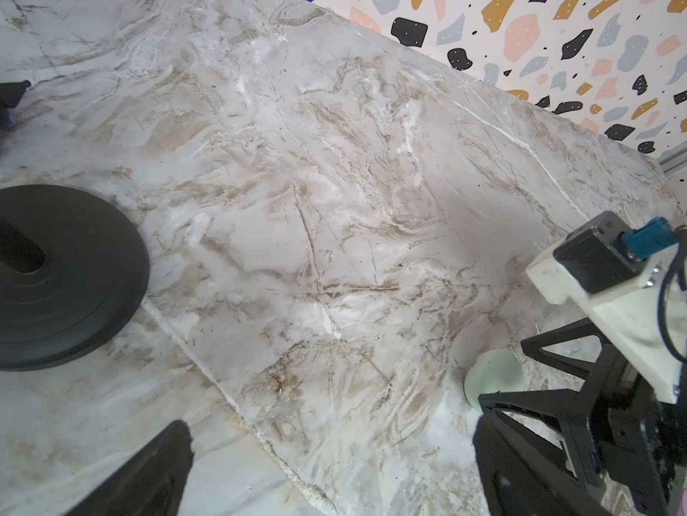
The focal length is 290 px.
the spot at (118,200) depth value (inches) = 8.6
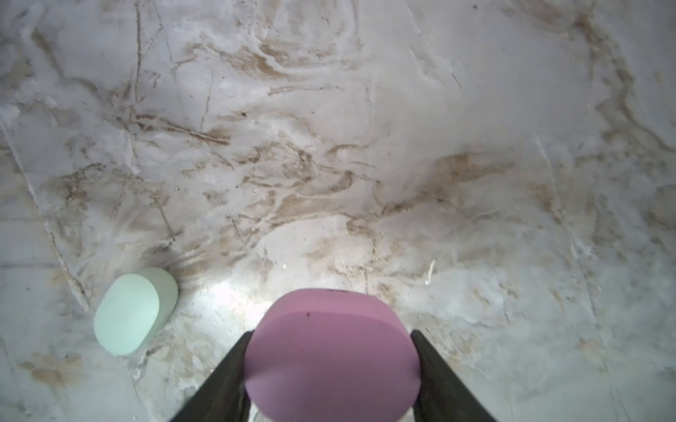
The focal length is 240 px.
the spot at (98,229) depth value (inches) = 7.6
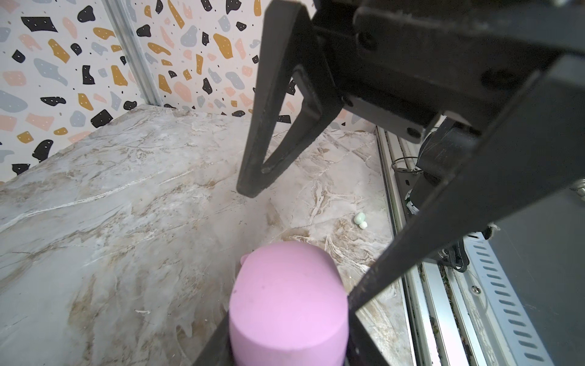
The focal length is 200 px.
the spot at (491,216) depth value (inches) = 1.9
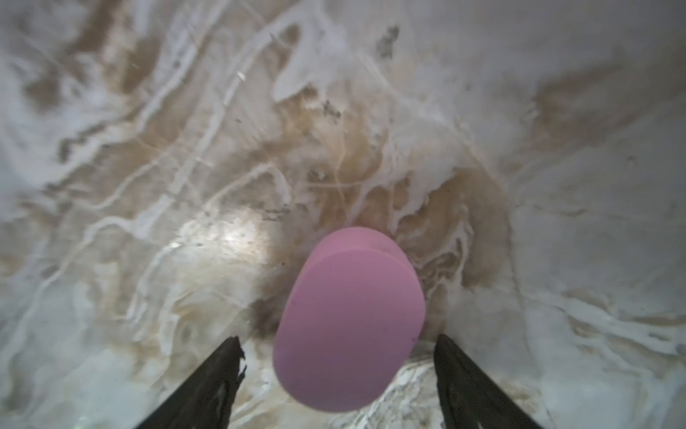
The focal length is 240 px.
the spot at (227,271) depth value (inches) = 3.8
